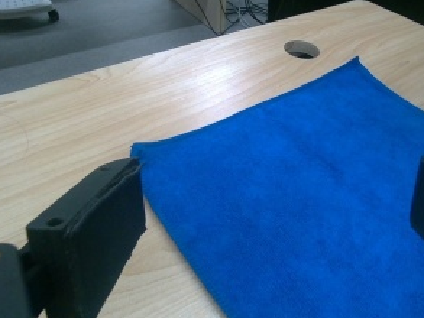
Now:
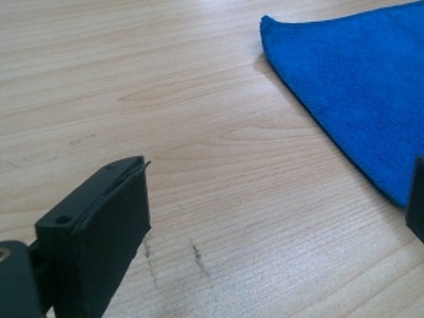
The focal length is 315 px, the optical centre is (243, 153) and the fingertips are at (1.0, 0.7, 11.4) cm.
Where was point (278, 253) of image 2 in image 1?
out of view
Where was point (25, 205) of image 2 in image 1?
out of view
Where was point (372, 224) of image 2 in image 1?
out of view
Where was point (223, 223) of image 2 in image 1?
out of view
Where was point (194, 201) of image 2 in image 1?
out of view
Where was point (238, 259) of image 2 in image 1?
out of view
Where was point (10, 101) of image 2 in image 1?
out of view
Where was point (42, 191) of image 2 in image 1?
out of view
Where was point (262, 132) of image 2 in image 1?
[129, 280]
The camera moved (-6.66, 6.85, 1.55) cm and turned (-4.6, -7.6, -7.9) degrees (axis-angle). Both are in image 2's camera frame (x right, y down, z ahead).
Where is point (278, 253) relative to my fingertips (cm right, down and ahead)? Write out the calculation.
In image 1: out of view, so can't triangulate
Depth by eye ≈ 15.0 cm
Right of the camera = (x − centre x) × depth ÷ focal length = (278 − 243) × 15.0 ÷ 315 = 1.7 cm
Down from the camera = (y − centre y) × depth ÷ focal length = (253 − 153) × 15.0 ÷ 315 = 4.8 cm
Offset = (right, down, depth) − fingertips = (1.7, 4.8, 15.0) − (1.0, 0.7, 11.4) = (0.7, 4.1, 3.6) cm
Between the fingers? no
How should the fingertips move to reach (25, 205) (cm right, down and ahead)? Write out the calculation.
In image 1: out of view, so can't triangulate
Depth by eye ≈ 15.4 cm
Right of the camera ≈ -10.8 cm
Down from the camera ≈ 2.6 cm
Offset = (right, down, depth) − fingertips = (-10.8, 2.6, 15.4) − (1.0, 0.7, 11.4) = (-11.8, 1.9, 4.0) cm
Between the fingers? no
